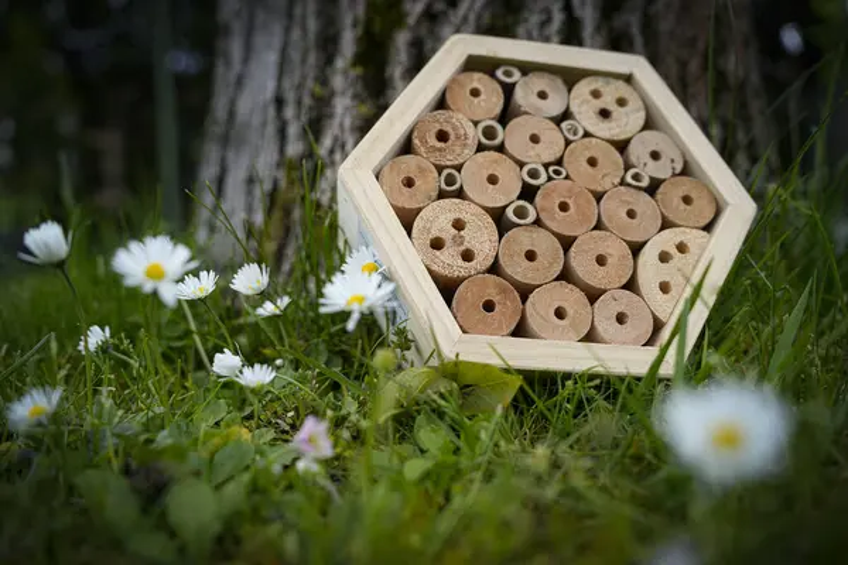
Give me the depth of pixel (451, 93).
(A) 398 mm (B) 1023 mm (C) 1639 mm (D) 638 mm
(A) 398 mm
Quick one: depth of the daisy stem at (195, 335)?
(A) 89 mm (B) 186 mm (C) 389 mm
(C) 389 mm
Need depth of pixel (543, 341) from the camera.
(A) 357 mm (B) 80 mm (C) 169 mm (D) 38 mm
(A) 357 mm
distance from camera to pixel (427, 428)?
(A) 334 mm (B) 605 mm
(A) 334 mm
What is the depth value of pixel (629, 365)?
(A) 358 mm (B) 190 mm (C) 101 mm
(A) 358 mm
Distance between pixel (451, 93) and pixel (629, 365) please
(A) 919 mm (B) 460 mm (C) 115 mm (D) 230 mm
(C) 115 mm
